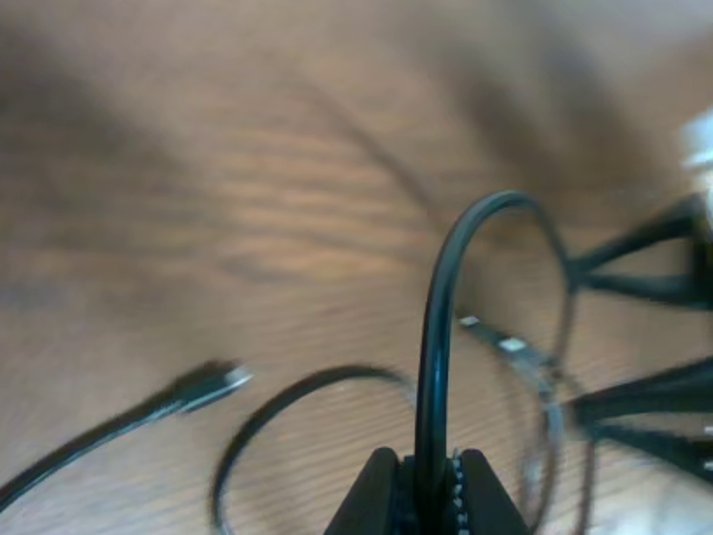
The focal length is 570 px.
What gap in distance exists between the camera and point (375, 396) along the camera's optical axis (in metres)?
0.276

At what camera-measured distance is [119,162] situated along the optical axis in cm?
23.7

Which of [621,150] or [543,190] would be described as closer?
[543,190]

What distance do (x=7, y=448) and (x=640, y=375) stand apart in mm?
385

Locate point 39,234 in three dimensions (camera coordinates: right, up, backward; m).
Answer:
(-0.112, 0.012, -0.217)

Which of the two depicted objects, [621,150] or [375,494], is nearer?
[375,494]

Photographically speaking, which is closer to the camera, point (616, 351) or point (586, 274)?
point (586, 274)

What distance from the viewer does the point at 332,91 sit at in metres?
0.301

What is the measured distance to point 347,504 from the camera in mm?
73

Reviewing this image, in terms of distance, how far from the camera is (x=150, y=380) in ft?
0.739

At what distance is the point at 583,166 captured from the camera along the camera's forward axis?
415 mm

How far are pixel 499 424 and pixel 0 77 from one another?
27.8 centimetres

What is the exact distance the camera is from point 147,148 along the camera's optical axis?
24.4 cm

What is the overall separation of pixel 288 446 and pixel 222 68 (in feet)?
0.566

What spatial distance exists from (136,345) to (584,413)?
0.178m

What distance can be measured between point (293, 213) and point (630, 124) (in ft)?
1.131

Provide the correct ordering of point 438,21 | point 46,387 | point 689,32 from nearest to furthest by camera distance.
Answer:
1. point 46,387
2. point 438,21
3. point 689,32

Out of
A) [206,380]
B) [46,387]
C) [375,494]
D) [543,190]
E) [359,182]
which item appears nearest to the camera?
[375,494]

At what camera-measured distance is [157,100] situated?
25.1cm

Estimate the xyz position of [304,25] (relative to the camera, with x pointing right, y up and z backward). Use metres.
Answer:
(-0.026, 0.125, -0.300)

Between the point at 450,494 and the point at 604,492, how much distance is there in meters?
0.328

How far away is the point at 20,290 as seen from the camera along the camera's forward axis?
0.210m

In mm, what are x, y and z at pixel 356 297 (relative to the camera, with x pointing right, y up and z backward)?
(1, -15, -283)
